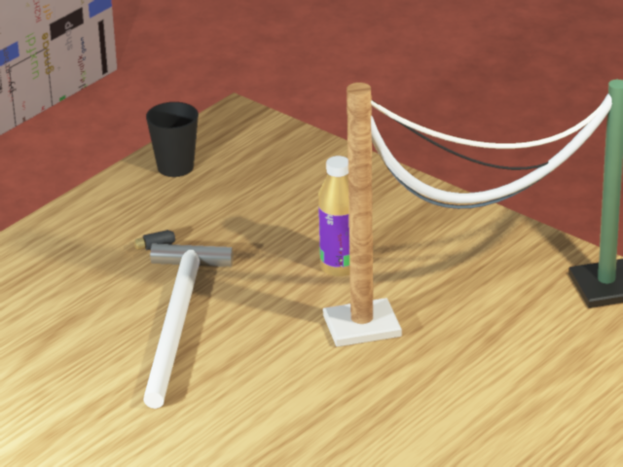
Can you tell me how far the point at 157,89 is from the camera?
16.222 feet

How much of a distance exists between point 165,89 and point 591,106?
90.3 centimetres

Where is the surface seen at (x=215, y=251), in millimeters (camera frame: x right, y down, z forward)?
(-130, 24, 3140)

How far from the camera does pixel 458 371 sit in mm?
2948

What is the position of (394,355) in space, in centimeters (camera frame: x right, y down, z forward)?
(10.7, 15.7, 297.8)

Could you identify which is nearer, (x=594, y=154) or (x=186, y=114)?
(x=186, y=114)

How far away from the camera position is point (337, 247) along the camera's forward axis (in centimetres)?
310.2

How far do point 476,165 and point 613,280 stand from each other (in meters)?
1.599

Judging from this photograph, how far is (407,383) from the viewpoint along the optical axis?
2.928m

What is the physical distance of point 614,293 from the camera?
3.055m

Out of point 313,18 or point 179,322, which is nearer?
point 179,322

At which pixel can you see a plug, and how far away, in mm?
(155,239), 3180 mm

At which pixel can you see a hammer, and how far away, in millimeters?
[178, 305], 3037 millimeters

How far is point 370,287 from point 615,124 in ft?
1.236

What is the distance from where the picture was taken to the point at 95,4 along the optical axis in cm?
488.2

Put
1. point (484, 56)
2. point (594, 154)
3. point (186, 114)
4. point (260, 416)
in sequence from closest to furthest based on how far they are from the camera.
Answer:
point (260, 416)
point (186, 114)
point (594, 154)
point (484, 56)

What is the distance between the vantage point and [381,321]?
118.70 inches

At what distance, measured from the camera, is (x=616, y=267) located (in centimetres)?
310.5

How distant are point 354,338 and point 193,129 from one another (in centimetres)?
48.0
